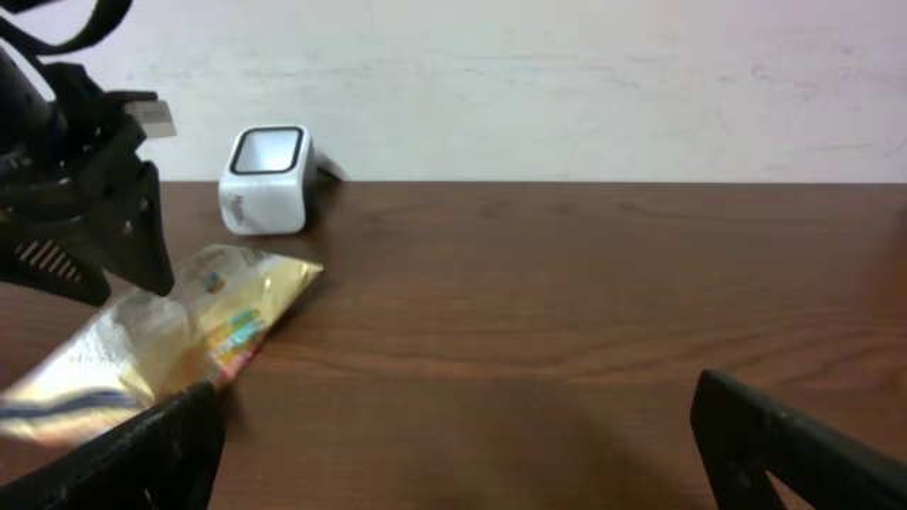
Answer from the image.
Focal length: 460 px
Query: Is the gripper to the left of the packet in the image?
Result: No
Query: How far must I push the gripper forward so the fingertips line up with the packet? [centimeters] Number only.
Result: 17.5
